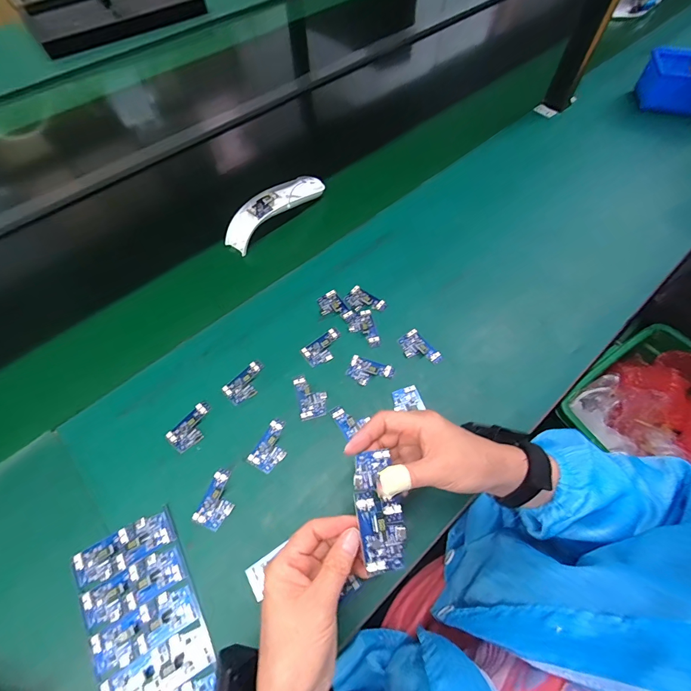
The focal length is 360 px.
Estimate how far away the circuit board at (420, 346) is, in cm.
48.2
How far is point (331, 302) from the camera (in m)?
0.515
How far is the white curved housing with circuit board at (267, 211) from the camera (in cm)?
59.3
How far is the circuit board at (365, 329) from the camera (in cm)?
49.8
